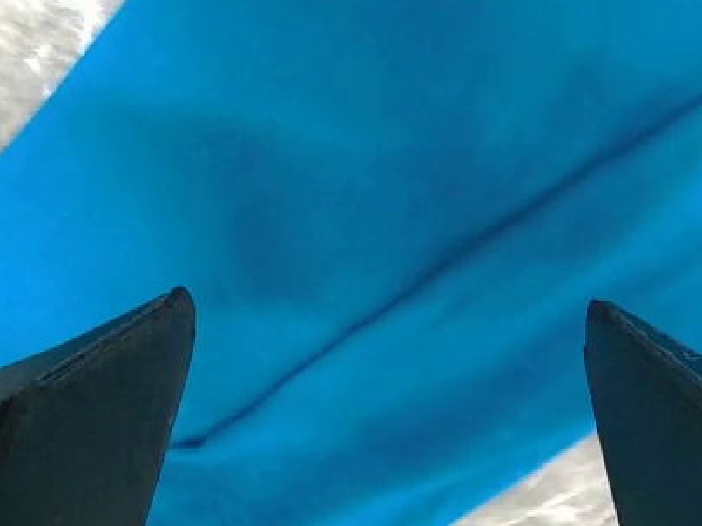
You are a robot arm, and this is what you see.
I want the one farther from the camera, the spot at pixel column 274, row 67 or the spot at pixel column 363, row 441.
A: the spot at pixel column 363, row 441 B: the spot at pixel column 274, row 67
A
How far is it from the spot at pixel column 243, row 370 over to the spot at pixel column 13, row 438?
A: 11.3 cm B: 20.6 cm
A
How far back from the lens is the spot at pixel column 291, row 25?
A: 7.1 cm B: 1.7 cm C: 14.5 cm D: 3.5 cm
C
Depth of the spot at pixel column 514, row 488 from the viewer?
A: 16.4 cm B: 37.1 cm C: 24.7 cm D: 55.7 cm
C
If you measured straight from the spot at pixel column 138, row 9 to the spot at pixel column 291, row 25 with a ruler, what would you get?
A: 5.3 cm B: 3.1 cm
B
